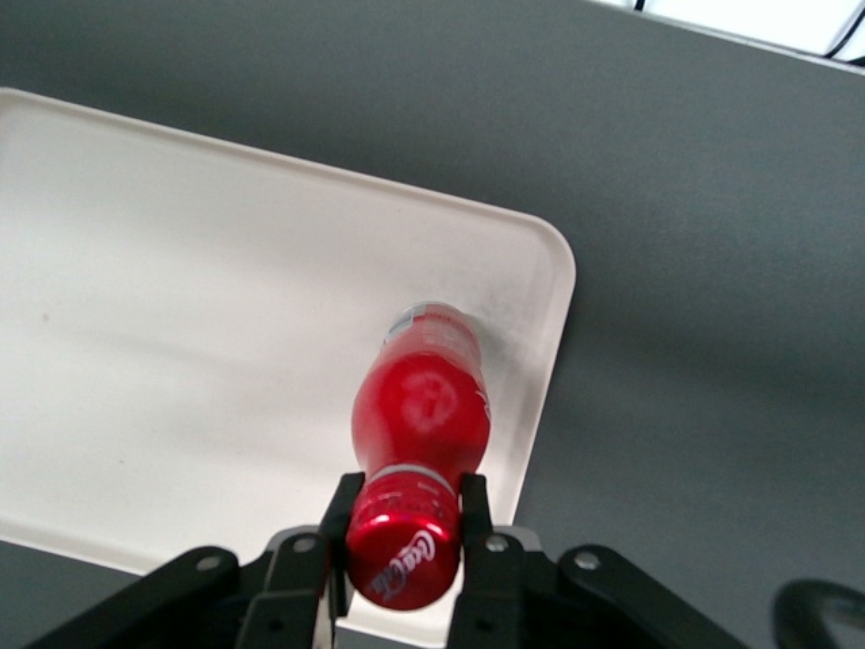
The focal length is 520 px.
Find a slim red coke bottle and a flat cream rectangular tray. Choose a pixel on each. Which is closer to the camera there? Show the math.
Slim red coke bottle: at (418, 414), depth ≈ 15.8 cm
Flat cream rectangular tray: at (204, 298), depth ≈ 31.5 cm
Depths: 15.8 < 31.5
Closer to the camera: slim red coke bottle
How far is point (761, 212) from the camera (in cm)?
30.9
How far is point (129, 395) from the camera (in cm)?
31.9
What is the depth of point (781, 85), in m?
0.305
